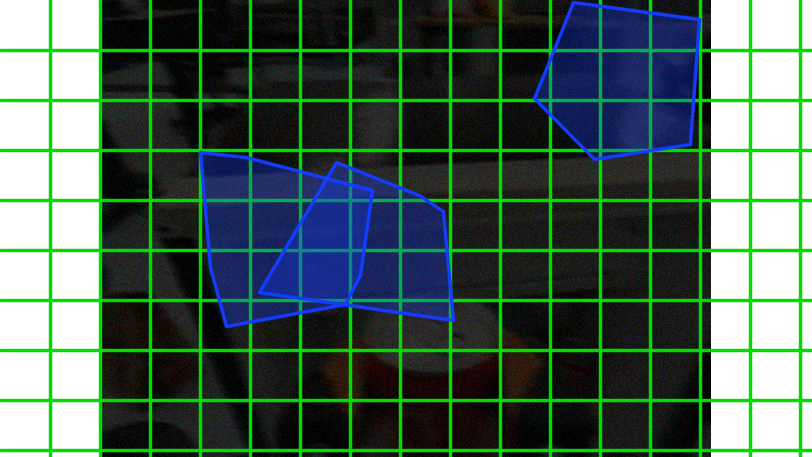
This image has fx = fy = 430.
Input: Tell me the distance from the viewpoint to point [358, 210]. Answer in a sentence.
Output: Its depth is about 28.7 cm.
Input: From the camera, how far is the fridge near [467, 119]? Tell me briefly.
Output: 43.7 cm or so.
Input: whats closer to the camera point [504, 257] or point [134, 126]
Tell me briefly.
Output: Point [504, 257], it seems.
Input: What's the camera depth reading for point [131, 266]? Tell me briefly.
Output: 173.4 cm.
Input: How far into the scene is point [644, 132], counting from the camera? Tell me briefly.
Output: About 39.4 cm.
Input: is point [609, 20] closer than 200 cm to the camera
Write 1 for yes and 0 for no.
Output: 0
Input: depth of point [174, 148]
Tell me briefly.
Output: Roughly 302.7 cm from the viewpoint.
